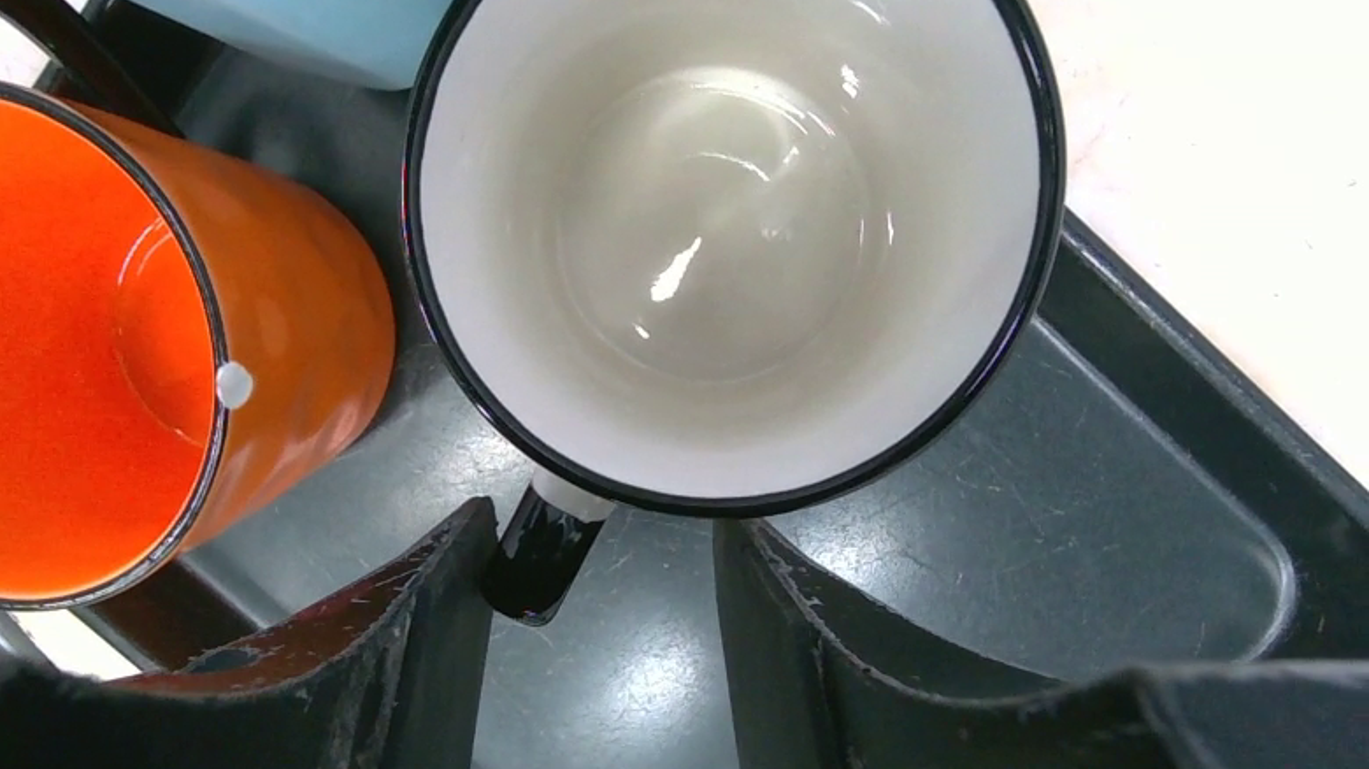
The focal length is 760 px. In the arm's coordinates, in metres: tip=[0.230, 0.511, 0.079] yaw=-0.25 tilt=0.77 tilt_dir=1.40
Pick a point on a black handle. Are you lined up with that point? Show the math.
Black handle: pixel (550, 538)
Where the gripper would land if lowered vertically: (605, 508)
Error right in the image ~ -0.006 m
Error up in the image ~ 0.003 m
Image right, in the arm's axes = (cos(yaw), sin(yaw)) = (cos(-0.25), sin(-0.25)) = (0.969, -0.247)
Image up, in the arm's axes = (-sin(yaw), cos(yaw)) = (0.247, 0.969)
Move = error right * image right + error up * image up = -0.006 * (0.969, -0.247) + 0.003 * (0.247, 0.969) = (-0.005, 0.004) m
New position = tip + move = (0.230, 0.511) + (-0.005, 0.004) = (0.225, 0.515) m
Distance to move = sqrt((-0.005)**2 + 0.004**2) = 0.006 m
Lined up (within 0.02 m)? 0.006 < 0.02, so yes
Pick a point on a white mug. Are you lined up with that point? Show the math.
White mug: pixel (622, 118)
Where the gripper would land if lowered vertically: (605, 508)
Error right in the image ~ 0.005 m
Error up in the image ~ 0.067 m
Image right, in the arm's axes = (cos(yaw), sin(yaw)) = (cos(-0.25), sin(-0.25)) = (0.969, -0.247)
Image up, in the arm's axes = (-sin(yaw), cos(yaw)) = (0.247, 0.969)
Move = error right * image right + error up * image up = 0.005 * (0.969, -0.247) + 0.067 * (0.247, 0.969) = (0.021, 0.064) m
New position = tip + move = (0.230, 0.511) + (0.021, 0.064) = (0.251, 0.575) m
Distance to move = sqrt(0.021**2 + 0.064**2) = 0.067 m
Lined up (within 0.02 m)? 0.067 >= 0.02, so no
